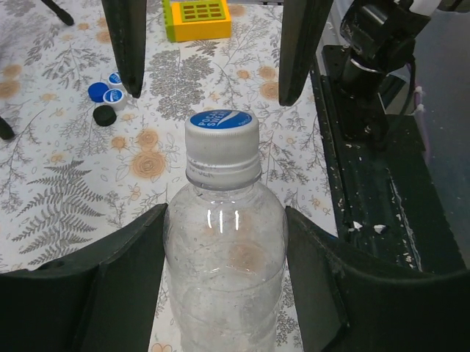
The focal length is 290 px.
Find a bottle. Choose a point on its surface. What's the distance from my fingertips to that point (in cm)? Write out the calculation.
Where the fingertips would meet: at (226, 213), depth ≈ 14.9 cm
Bottle: at (225, 230), depth ≈ 11.6 cm
Forward = object depth - fingertip depth = 11.6 - 14.9 = -3.3 cm
Right of the fingertips ≈ 0.0 cm
Down from the fingertips ≈ 0.3 cm
Distance = sqrt(forward^2 + right^2 + down^2) = sqrt((-3.3)^2 + 0.0^2 + 0.3^2) = 3.3 cm
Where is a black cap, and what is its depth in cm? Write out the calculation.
Position in the image: (103, 114)
Edges: (100, 106), (109, 125)
Apparent size = sqrt((109 - 100)^2 + (125 - 106)^2) = 21 px
True size ≈ 3.0 cm
Distance from the camera = focal length * true size / apparent size = 290 * 3.0 / 21 = 41.4 cm
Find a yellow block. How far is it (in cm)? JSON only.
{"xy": [204, 29], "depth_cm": 48.4}
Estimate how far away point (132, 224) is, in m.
0.114
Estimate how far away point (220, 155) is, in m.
0.106
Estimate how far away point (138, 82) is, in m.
0.102
